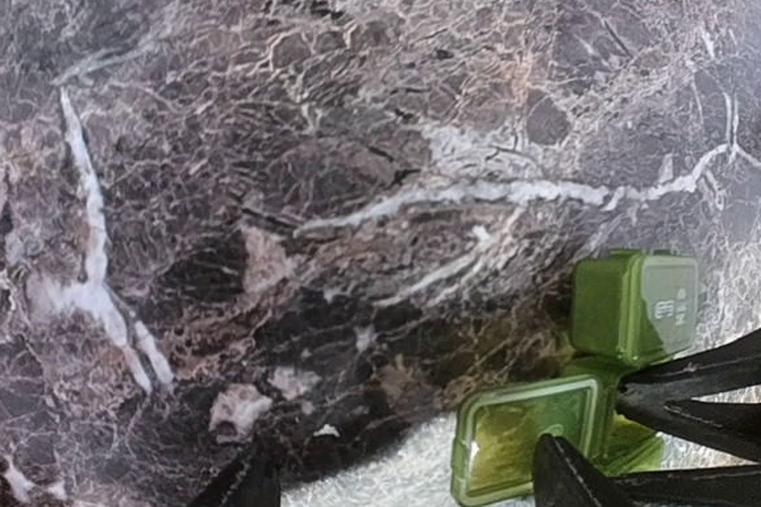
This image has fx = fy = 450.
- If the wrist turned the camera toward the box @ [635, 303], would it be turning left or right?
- right
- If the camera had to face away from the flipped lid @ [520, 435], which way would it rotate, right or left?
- left
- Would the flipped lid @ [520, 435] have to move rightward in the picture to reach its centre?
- no
